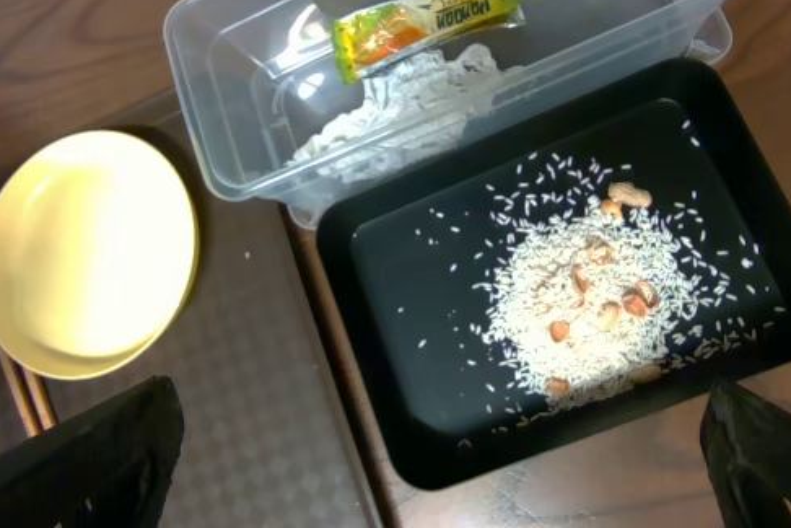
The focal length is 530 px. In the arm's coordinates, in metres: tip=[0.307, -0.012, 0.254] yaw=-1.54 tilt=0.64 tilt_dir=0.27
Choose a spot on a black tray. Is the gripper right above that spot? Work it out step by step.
Black tray: at (637, 121)
Where the gripper would land: (505, 359)
Gap right in the picture ≈ 0.093 m
Gap up in the picture ≈ 0.158 m
Picture right, in the arm's axes = (cos(yaw), sin(yaw)) = (cos(-1.54), sin(-1.54)) = (0.031, -1.000)
Picture up, in the arm's axes = (-sin(yaw), cos(yaw)) = (1.000, 0.031)
Move = gap right * picture right + gap up * picture up = 0.093 * (0.031, -1.000) + 0.158 * (1.000, 0.031) = (0.161, -0.088) m
Target = tip + move = (0.307, -0.012) + (0.161, -0.088) = (0.468, -0.100) m
Distance to move = sqrt(0.161^2 + (-0.088)^2) = 0.183 m
Lined up (within 0.02 m)? 0.183 >= 0.02, so no
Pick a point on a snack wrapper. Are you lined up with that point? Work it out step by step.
Snack wrapper: at (386, 31)
Where the gripper would land: (505, 359)
Gap right in the picture ≈ -0.075 m
Gap up in the picture ≈ 0.221 m
Picture right, in the arm's axes = (cos(yaw), sin(yaw)) = (cos(-1.54), sin(-1.54)) = (0.031, -1.000)
Picture up, in the arm's axes = (-sin(yaw), cos(yaw)) = (1.000, 0.031)
Move = gap right * picture right + gap up * picture up = -0.075 * (0.031, -1.000) + 0.221 * (1.000, 0.031) = (0.219, 0.082) m
Target = tip + move = (0.307, -0.012) + (0.219, 0.082) = (0.526, 0.070) m
Distance to move = sqrt(0.219^2 + 0.082^2) = 0.234 m
Lined up (within 0.02 m)? 0.234 >= 0.02, so no
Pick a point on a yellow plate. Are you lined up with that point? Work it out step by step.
Yellow plate: at (87, 258)
Where the gripper would land: (505, 359)
Gap right in the picture ≈ -0.324 m
Gap up in the picture ≈ 0.073 m
Picture right, in the arm's axes = (cos(yaw), sin(yaw)) = (cos(-1.54), sin(-1.54)) = (0.031, -1.000)
Picture up, in the arm's axes = (-sin(yaw), cos(yaw)) = (1.000, 0.031)
Move = gap right * picture right + gap up * picture up = -0.324 * (0.031, -1.000) + 0.073 * (1.000, 0.031) = (0.063, 0.326) m
Target = tip + move = (0.307, -0.012) + (0.063, 0.326) = (0.370, 0.314) m
Distance to move = sqrt(0.063^2 + 0.326^2) = 0.332 m
Lined up (within 0.02 m)? 0.332 >= 0.02, so no
